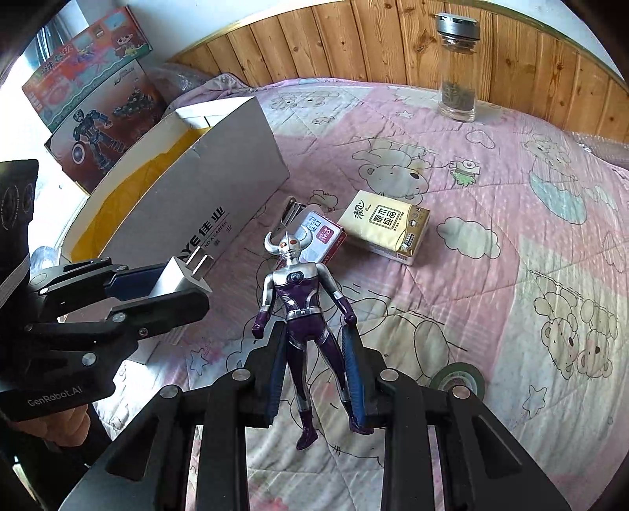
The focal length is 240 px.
the surface at (404, 235) camera depth	19.0 centimetres
farther from lens, the surface at (431, 196) or the surface at (425, 91)	the surface at (425, 91)
the surface at (325, 373) z distance from camera	17.8 centimetres
